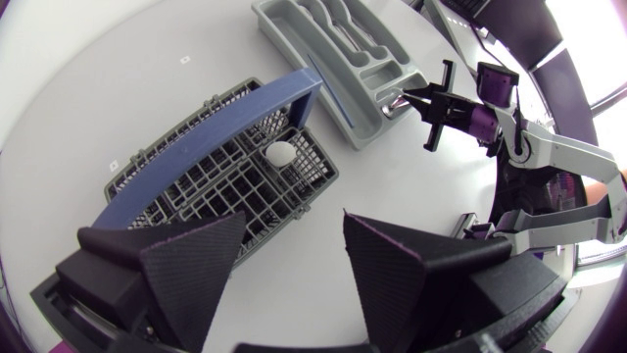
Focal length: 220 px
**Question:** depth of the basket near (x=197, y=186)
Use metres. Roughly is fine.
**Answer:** Approx. 0.19 m

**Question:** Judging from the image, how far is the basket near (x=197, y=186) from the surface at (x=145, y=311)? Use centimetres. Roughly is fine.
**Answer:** Approx. 17 cm

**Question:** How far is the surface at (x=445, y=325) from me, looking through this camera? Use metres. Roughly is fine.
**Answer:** Approx. 0.04 m

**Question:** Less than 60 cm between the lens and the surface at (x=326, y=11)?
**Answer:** Yep

